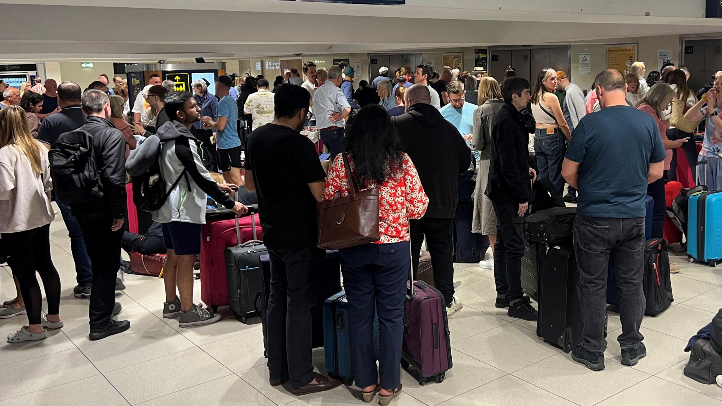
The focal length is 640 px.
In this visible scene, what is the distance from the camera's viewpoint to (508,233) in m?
4.40

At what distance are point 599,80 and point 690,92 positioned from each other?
4.09 meters

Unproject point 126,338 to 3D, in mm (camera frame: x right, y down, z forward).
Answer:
(-1632, 943, 4451)

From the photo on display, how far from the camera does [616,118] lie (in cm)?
343

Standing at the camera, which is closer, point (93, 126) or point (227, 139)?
point (93, 126)

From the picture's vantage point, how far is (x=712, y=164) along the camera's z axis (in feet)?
20.2

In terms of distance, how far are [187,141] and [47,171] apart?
3.89ft

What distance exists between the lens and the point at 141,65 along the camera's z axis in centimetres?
1439

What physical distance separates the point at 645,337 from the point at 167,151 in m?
3.33

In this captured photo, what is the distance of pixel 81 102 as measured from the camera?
4.52 metres

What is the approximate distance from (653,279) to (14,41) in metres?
5.03

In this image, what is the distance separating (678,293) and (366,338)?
111 inches

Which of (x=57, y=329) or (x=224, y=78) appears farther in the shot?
(x=224, y=78)

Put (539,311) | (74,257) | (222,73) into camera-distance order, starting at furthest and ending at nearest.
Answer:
(222,73)
(74,257)
(539,311)

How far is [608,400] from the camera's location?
128 inches

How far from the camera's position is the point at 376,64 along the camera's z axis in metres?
17.6

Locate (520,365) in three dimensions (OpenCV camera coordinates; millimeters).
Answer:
(930, 948, 3725)

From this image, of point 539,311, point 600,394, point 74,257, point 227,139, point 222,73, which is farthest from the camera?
point 222,73

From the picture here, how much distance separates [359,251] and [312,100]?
283 inches

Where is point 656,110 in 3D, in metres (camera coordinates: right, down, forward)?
(2.35, -0.73, 5.06)

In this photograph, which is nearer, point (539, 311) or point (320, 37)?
point (539, 311)

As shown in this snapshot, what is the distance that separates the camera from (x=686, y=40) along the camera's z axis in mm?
10887

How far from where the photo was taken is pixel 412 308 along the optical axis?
11.4 feet
